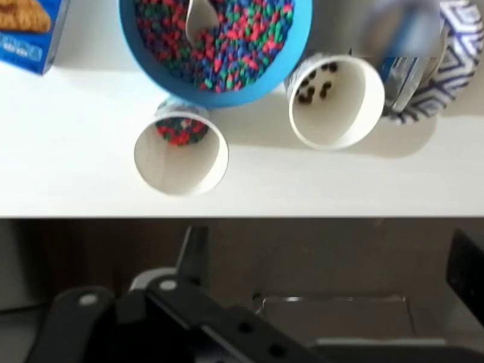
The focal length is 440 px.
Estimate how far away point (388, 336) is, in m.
1.714
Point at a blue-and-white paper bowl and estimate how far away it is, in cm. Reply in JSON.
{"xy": [463, 44], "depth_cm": 48.2}
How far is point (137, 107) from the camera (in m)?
0.499
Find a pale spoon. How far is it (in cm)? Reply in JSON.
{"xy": [201, 17], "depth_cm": 43.0}
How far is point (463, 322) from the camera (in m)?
1.884
